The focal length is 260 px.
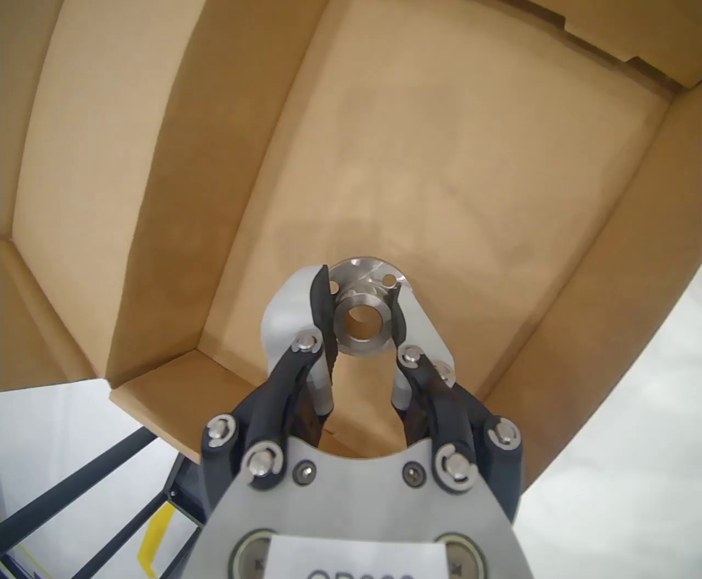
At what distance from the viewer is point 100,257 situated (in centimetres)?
13.4

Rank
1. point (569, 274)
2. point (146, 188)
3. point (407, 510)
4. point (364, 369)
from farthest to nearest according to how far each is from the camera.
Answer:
point (364, 369) > point (569, 274) > point (146, 188) > point (407, 510)

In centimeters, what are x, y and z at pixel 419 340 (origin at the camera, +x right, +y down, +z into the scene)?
(2.8, 2.0, 10.0)

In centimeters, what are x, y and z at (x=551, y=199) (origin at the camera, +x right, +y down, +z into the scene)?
(11.7, -5.1, 14.3)

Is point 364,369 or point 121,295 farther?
point 364,369

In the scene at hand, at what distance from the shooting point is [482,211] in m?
0.154

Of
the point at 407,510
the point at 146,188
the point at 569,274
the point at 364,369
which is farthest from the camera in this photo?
the point at 364,369

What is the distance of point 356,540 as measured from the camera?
0.050 meters

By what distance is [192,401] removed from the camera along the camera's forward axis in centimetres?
15.2

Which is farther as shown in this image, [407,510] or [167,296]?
[167,296]

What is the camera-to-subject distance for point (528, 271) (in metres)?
0.152

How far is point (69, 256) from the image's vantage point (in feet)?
0.477

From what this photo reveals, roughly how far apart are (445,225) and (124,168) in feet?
0.574

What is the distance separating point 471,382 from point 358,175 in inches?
5.96

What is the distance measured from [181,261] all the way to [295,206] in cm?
7.9

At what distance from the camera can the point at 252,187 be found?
0.179 meters

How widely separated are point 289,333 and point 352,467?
0.055 m

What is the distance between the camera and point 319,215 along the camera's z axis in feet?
0.571

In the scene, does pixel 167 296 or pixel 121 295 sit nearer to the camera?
pixel 121 295

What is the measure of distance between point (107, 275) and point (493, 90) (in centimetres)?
23.5

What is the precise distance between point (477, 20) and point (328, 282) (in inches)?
6.69

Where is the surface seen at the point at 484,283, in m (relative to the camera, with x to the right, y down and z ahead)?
(0.085, -0.003, 0.160)

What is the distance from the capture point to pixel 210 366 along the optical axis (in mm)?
191
